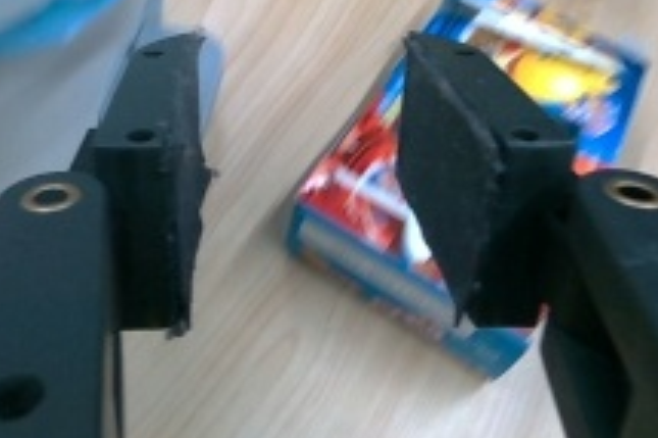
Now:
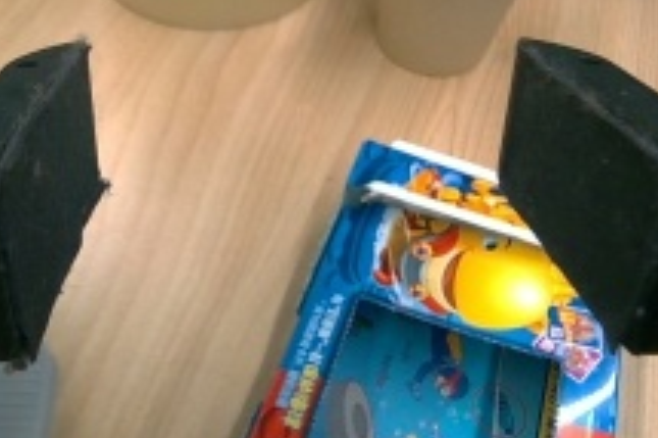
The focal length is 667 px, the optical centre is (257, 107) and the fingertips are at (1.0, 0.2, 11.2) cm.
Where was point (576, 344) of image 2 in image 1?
[597, 115]
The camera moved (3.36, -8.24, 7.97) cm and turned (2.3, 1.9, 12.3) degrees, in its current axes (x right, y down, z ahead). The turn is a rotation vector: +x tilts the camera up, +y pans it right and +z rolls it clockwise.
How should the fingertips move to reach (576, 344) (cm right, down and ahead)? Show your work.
In image 1: (597, 115)
Lens distortion: small
Corrected for the turn = (597, 115) rotated by (-2.3, -1.9, -12.3) degrees = (566, 72)
Shift in y = 72 - 344 = -272 px
Pixels from centre = 72 - 107 = -35 px
Depth = (focal length * move down - pixels from centre * move ahead) / shift = (667 * (-8.24) - (-35) * 7.97) / (-272) = (-5496.08 - (-278.95)) / (-272) = -5217.13 / (-272) = 19.2 cm
Right of the camera = (x - centre x) * depth / focal length = (576 - 257) * 19.2 / 667 = 9.2 cm
Down from the camera = (y - centre y) * depth / focal length = (344 - 107) * 19.2 / 667 = 6.8 cm
Offset = (right, down, depth) - fingertips = (9.2, 6.8, 19.2) - (1.0, 0.2, 11.2) = (8.2, 6.6, 8.0) cm
Between the fingers? no
